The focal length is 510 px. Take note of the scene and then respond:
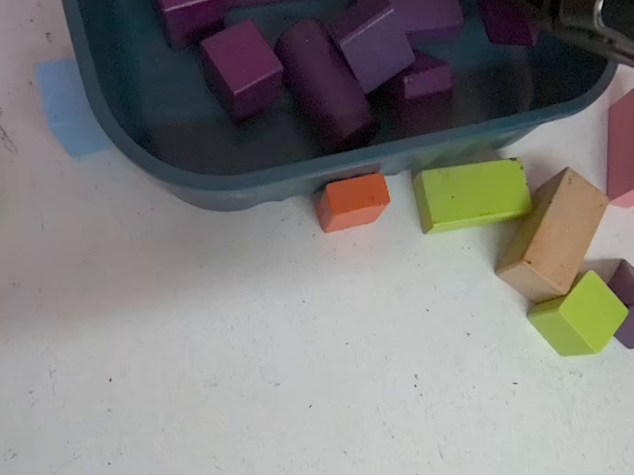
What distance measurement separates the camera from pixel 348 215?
24.1 centimetres

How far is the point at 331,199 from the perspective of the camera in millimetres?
240

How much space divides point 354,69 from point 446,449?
181 millimetres

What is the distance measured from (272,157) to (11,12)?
0.467 ft

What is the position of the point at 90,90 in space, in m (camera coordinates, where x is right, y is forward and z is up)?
(-0.081, 0.198, 0.049)

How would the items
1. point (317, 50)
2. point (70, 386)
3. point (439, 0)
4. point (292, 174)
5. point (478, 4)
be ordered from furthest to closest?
point (478, 4), point (439, 0), point (317, 50), point (70, 386), point (292, 174)

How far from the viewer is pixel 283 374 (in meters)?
0.245

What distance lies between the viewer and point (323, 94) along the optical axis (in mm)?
254

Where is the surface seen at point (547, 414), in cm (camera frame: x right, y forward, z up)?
(12.2, 25.7, -8.7)

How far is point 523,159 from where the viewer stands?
292 millimetres

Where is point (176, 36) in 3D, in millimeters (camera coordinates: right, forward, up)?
(-68, 266, 92)

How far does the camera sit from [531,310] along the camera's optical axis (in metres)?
0.268

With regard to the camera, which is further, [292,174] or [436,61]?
[436,61]

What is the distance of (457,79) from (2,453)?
283mm

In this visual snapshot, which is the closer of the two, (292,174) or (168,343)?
(292,174)

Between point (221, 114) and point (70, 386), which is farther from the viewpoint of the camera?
point (221, 114)

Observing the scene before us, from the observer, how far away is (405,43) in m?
0.254

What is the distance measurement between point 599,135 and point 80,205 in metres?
0.290

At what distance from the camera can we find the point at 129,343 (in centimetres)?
23.9

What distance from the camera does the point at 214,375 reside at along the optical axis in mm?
240

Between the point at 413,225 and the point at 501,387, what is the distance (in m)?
0.092

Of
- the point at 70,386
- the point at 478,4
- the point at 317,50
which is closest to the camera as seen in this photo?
the point at 70,386

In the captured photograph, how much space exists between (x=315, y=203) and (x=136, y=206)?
0.087 m
